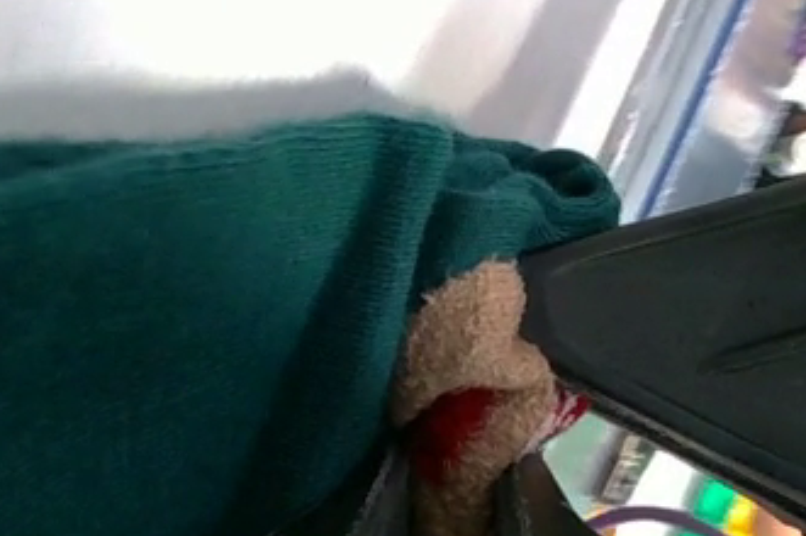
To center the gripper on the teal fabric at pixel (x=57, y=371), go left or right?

left

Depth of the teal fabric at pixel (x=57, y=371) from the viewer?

7.7 centimetres

